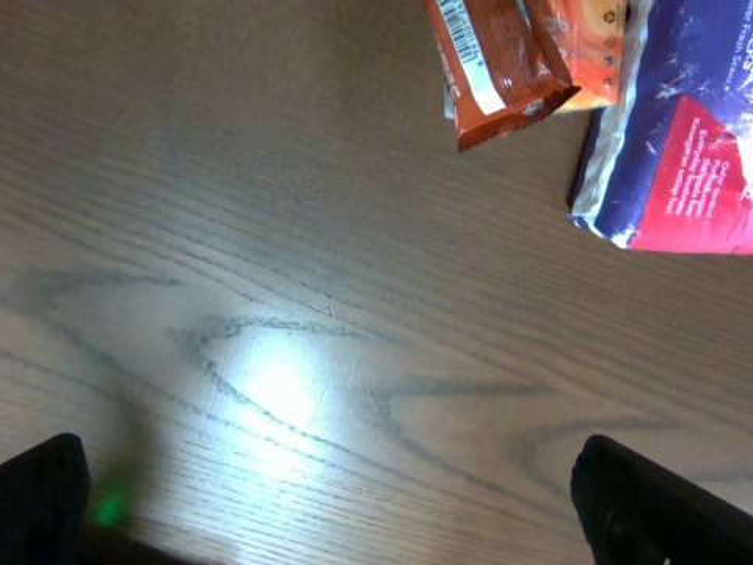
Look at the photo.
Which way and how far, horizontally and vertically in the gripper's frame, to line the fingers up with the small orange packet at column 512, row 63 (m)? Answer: You'd move 0.073 meters right and 0.062 meters up.
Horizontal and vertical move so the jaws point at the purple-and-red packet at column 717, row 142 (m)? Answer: 0.156 meters right and 0.034 meters up, roughly.
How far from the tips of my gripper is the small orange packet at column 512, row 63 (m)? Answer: 0.175 meters, roughly.
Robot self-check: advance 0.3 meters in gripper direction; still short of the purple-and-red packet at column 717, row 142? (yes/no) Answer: no
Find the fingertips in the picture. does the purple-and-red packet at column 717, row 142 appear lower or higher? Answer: In the picture, the purple-and-red packet at column 717, row 142 appears higher than the fingertips.
